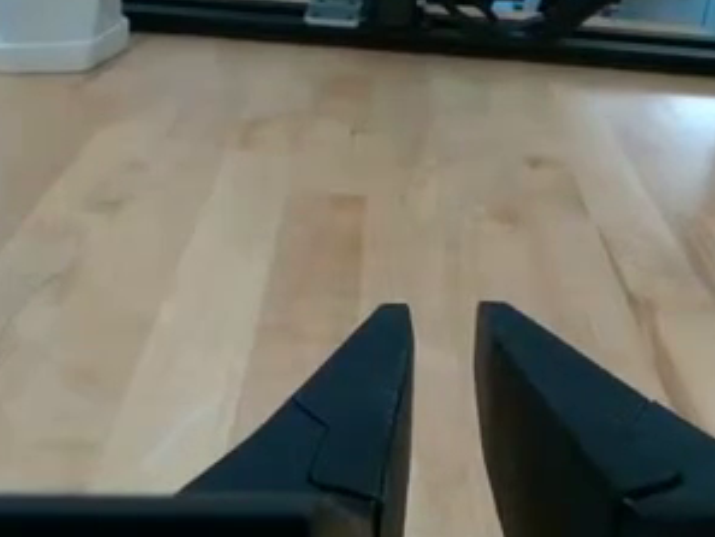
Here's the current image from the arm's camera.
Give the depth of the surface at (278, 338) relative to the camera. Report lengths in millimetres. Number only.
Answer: 372
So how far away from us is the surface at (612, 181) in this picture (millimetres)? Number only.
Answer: 527
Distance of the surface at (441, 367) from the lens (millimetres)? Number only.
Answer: 360
